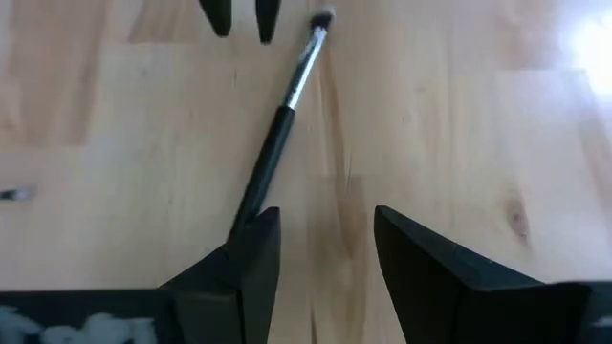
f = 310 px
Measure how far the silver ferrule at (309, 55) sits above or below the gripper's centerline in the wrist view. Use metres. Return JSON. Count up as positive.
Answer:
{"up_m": 0.054}
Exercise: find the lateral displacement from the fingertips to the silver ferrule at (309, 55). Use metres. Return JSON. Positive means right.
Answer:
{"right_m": -0.008}
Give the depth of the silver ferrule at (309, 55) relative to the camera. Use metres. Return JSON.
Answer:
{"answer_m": 0.139}
